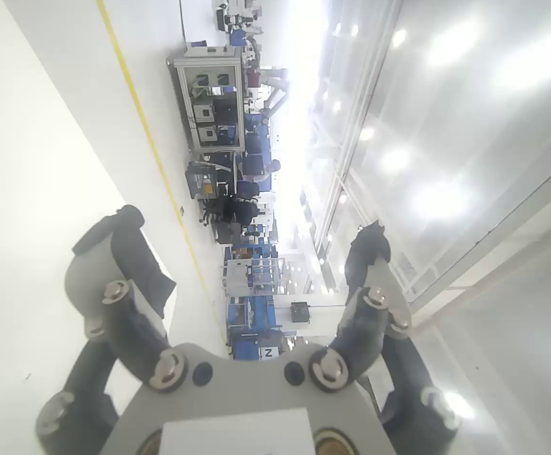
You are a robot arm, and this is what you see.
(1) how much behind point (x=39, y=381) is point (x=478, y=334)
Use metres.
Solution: 4.08 m
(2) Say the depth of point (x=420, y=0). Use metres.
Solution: 4.37 m
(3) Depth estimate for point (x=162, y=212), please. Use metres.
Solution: 2.20 m
